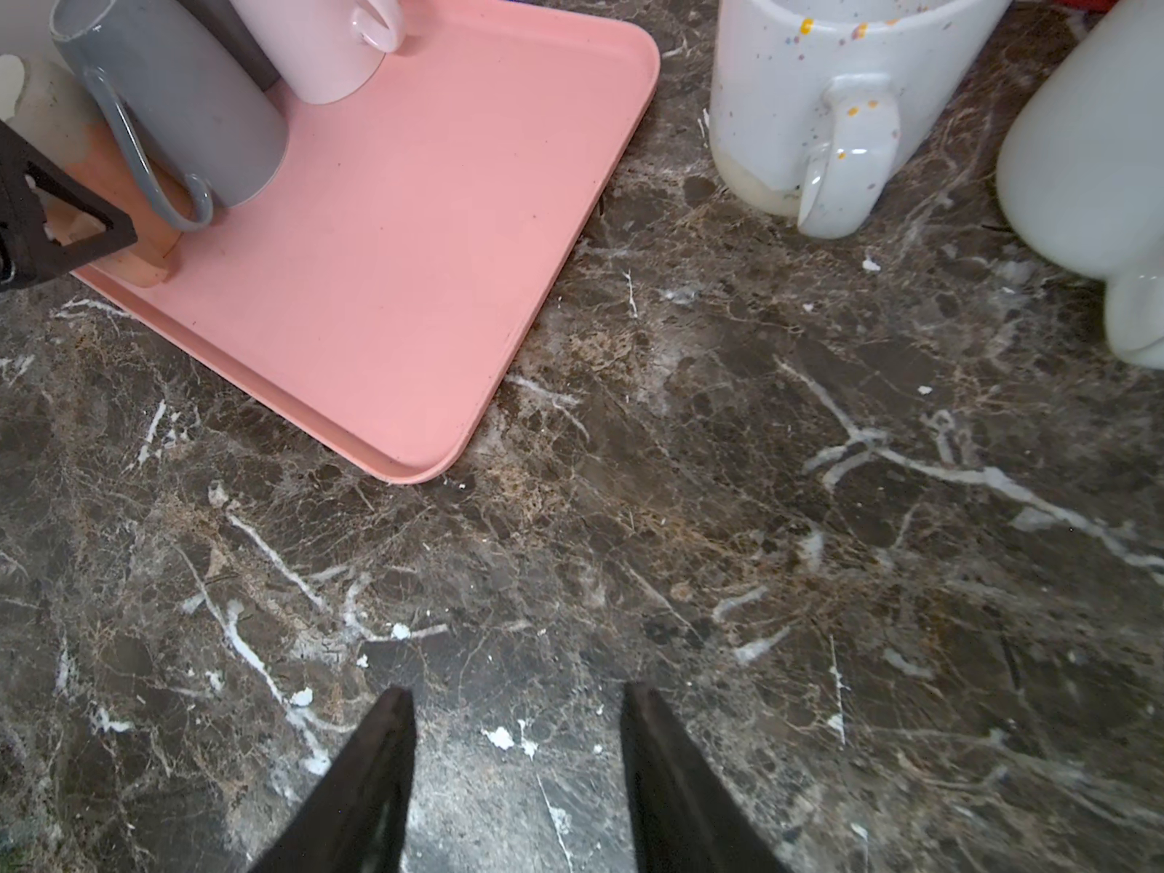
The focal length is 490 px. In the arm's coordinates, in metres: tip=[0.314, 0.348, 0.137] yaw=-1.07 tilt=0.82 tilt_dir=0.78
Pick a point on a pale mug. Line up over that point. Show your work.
Pale mug: at (1093, 110)
Going straight down, the gripper lands at: (596, 650)
Error right in the image ≈ 0.183 m
Error up in the image ≈ 0.163 m
Image right, in the arm's axes = (cos(yaw), sin(yaw)) = (cos(-1.07), sin(-1.07)) = (0.480, -0.877)
Image up, in the arm's axes = (-sin(yaw), cos(yaw)) = (0.877, 0.480)
Move = error right × image right + error up × image up = 0.183 × (0.480, -0.877) + 0.163 × (0.877, 0.480) = (0.231, -0.082) m
New position = tip + move = (0.314, 0.348) + (0.231, -0.082) = (0.545, 0.266) m
Distance to move = √(0.231² + (-0.082)²) = 0.245 m
Lined up before the move (within 0.02 m)? 0.245 ≥ 0.02, so no
